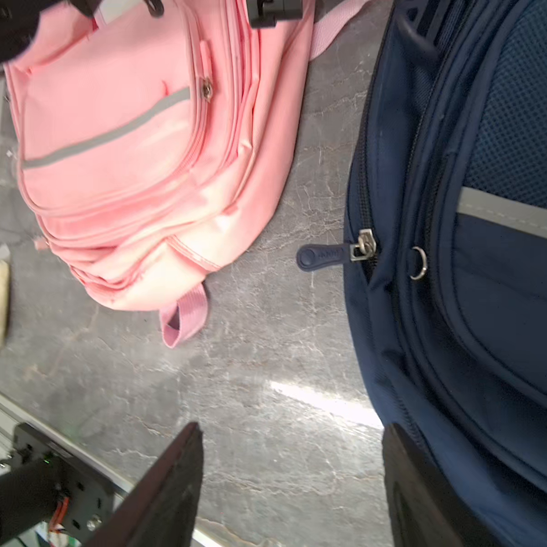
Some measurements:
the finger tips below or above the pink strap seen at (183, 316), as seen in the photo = Below
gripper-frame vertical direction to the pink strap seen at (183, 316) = Down
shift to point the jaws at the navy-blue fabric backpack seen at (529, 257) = 11cm right, 3cm up
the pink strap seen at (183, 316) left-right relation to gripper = Left
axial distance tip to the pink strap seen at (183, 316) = 15cm
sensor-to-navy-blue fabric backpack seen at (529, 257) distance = 13cm
